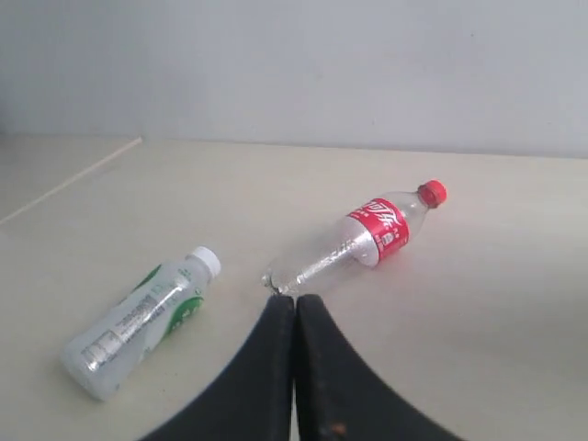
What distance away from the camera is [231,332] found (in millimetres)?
473

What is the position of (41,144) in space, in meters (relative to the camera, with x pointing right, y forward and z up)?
(-0.656, 1.197, 0.152)

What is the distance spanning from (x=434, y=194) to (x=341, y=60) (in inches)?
11.04

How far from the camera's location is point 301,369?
3.83 inches

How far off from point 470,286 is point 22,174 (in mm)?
995

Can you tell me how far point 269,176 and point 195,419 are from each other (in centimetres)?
69.1

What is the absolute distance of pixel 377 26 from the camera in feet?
2.091

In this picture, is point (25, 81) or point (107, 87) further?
point (25, 81)

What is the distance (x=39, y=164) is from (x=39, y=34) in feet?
0.959

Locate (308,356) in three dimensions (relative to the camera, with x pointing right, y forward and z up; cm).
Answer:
(0.3, 8.8, -3.0)

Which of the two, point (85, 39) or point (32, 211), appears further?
point (85, 39)

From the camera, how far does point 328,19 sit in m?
0.668

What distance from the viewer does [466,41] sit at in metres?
0.590

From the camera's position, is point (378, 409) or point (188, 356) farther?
point (188, 356)

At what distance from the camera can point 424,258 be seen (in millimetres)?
497

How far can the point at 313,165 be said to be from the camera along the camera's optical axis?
0.751 meters

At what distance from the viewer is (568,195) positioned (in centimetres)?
53.5

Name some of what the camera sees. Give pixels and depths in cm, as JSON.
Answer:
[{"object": "white-green bottle", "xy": [143, 317], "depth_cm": 44.4}]
